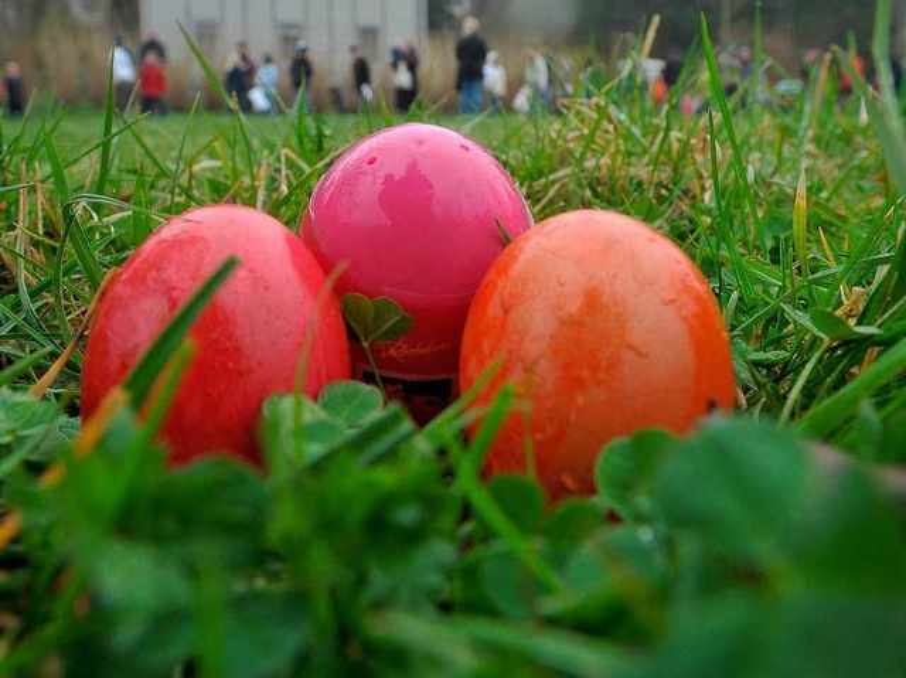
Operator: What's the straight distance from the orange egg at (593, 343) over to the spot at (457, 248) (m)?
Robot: 0.033
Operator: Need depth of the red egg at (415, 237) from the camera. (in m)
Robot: 0.261
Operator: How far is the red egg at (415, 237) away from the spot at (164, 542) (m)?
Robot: 0.075
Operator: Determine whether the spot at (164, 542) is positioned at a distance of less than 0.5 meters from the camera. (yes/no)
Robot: yes
